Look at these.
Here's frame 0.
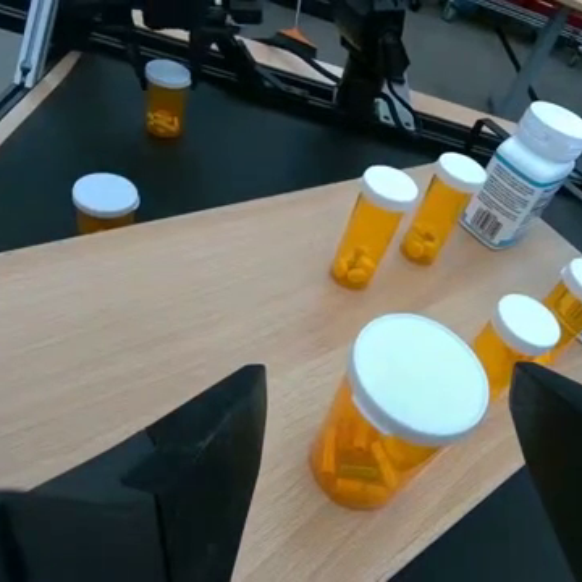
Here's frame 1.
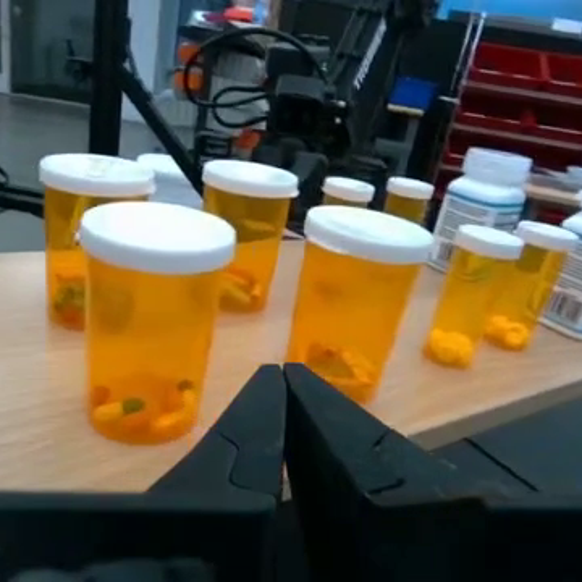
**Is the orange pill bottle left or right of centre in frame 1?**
Left.

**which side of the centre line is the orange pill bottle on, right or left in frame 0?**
Right.

